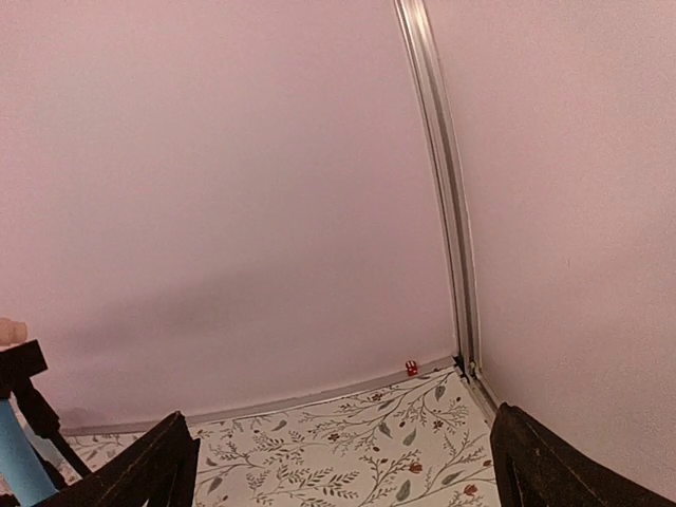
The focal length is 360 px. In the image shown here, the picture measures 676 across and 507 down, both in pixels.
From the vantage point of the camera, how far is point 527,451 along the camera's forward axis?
0.07m

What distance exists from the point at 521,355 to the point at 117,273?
0.57 metres

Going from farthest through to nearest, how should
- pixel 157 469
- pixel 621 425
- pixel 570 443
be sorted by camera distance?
pixel 570 443
pixel 621 425
pixel 157 469

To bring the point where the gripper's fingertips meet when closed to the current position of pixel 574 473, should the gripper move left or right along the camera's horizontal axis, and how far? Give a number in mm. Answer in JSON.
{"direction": "right", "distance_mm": 47}

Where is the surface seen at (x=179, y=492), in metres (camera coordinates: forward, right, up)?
(0.078, -0.045, -0.068)

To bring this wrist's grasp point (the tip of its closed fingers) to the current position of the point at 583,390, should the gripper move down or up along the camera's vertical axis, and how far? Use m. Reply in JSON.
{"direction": "down", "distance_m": 0.075}

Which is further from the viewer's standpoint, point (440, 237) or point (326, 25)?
point (440, 237)

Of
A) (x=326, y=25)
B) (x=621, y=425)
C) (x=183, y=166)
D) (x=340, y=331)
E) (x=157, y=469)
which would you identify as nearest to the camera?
(x=157, y=469)

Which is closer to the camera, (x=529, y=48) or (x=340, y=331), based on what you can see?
(x=529, y=48)

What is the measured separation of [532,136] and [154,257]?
489mm

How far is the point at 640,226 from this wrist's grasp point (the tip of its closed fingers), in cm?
21.3

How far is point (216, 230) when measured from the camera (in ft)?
1.54

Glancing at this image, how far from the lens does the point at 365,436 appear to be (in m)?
0.44

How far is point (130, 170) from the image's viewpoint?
0.43m

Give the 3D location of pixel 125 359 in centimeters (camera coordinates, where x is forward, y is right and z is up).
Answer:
(51.9, -36.4, -18.4)

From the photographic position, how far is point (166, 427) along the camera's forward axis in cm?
8.1

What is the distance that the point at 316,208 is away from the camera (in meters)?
0.48

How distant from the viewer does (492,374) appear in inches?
19.73

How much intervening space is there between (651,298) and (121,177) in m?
0.58

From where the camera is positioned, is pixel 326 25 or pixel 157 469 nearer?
pixel 157 469

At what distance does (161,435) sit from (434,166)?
0.46m

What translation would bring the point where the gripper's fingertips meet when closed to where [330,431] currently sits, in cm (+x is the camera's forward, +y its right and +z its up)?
(37.0, -1.4, -20.0)

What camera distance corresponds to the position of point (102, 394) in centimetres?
53.8

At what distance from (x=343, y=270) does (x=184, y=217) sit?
0.24 metres

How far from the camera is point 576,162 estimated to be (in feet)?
0.72

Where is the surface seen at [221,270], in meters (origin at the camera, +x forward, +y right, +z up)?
(0.490, -0.167, -0.027)

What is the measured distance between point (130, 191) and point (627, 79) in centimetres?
54.4
